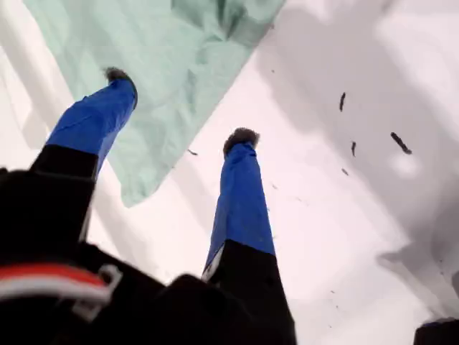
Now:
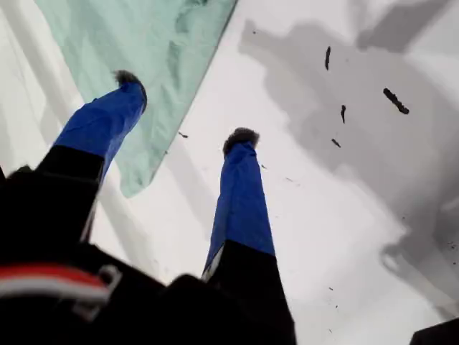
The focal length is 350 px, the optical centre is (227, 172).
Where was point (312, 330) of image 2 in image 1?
[313, 326]
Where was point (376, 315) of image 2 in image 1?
[372, 313]
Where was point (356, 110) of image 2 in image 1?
[365, 146]
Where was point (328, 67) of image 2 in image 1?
[342, 109]
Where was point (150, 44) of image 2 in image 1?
[164, 67]
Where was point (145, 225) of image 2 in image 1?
[145, 232]
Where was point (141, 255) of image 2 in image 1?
[139, 260]
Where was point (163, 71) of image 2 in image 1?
[176, 94]
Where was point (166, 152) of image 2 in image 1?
[173, 167]
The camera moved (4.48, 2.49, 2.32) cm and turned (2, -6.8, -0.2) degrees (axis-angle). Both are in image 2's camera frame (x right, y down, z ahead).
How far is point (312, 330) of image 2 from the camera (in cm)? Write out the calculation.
Same point in image 1: (313, 326)
Lens distortion: small
With the camera's turn undone = (313, 326) rotated by (-2, 6.8, 0.2) degrees = (360, 347)
Parallax in x = 360 - 312 = 48 px
Pixels from centre = 360 - 227 = 133 px
Depth = (focal length · move right - pixels from centre · move ahead) / parallax = (350 · 4.48 - 133 · 2.32) / 48 = (1568 - 308.56) / 48 = 1259.44 / 48 = 26.2 cm
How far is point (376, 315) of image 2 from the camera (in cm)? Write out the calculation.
Same point in image 1: (372, 313)
Lens distortion: small
With the camera's turn undone = (372, 313) rotated by (-2, 6.8, 0.2) degrees = (426, 337)
Parallax in x = 426 - 376 = 50 px
Pixels from centre = 426 - 227 = 199 px
Depth = (focal length · move right - pixels from centre · move ahead) / parallax = (350 · 4.48 - 199 · 2.32) / 50 = (1568 - 461.68) / 50 = 1106.32 / 50 = 22.1 cm
